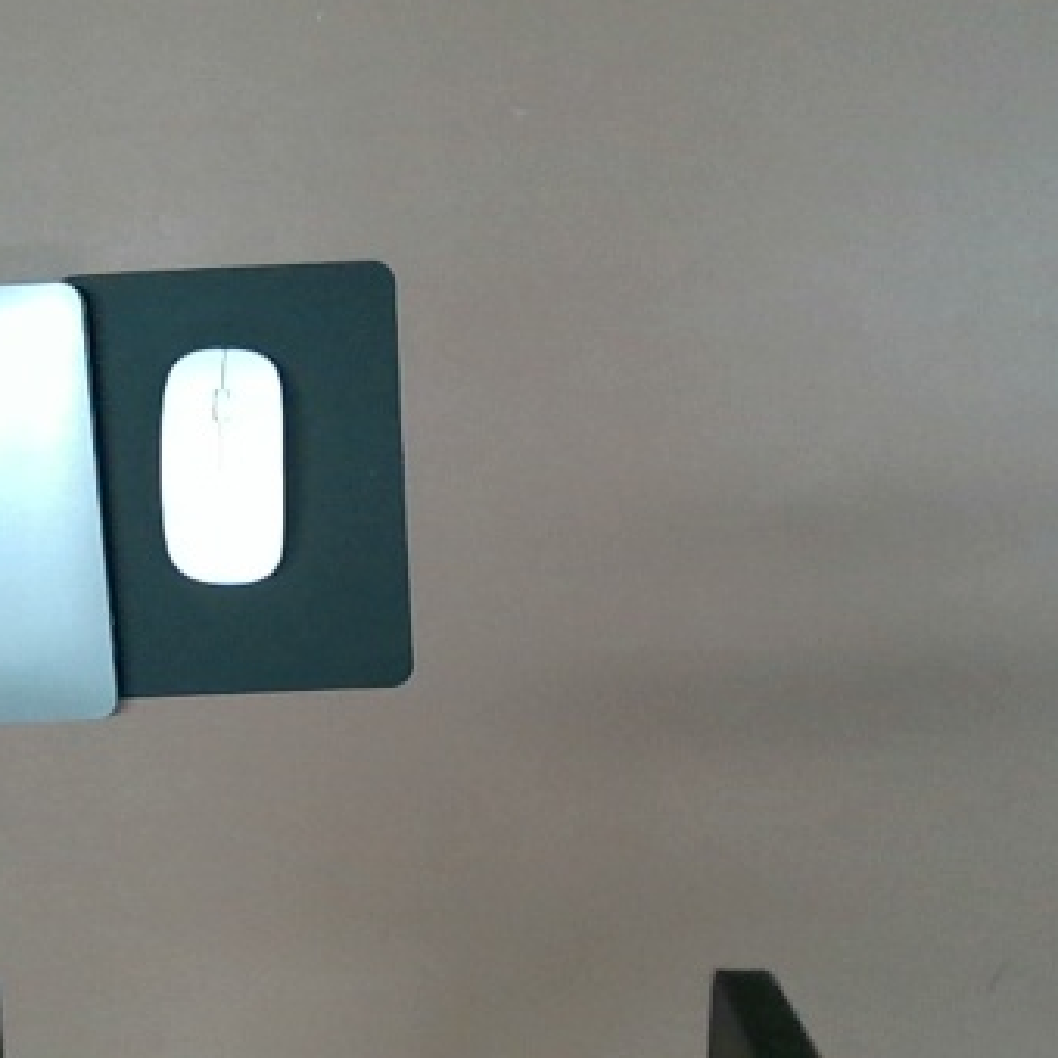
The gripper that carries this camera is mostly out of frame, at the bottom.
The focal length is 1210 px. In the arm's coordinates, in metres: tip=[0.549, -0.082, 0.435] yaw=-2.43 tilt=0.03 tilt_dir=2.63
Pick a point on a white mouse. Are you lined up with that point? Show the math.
White mouse: at (222, 393)
Spot straight below the gripper: (401, 600)
Gap right in the image ≈ -0.082 m
Gap up in the image ≈ 0.102 m
Image right, in the arm's axes = (cos(yaw), sin(yaw)) = (cos(-2.43), sin(-2.43)) = (-0.757, -0.653)
Image up, in the arm's axes = (-sin(yaw), cos(yaw)) = (0.653, -0.757)
Move = gap right * image right + gap up * image up = -0.082 * (-0.757, -0.653) + 0.102 * (0.653, -0.757) = (0.129, -0.024) m
Goal = tip + move = (0.549, -0.082) + (0.129, -0.024) = (0.678, -0.106) m
Distance to move = sqrt(0.129^2 + (-0.024)^2) = 0.131 m
Lined up (within 0.02 m)? 0.131 >= 0.02, so no
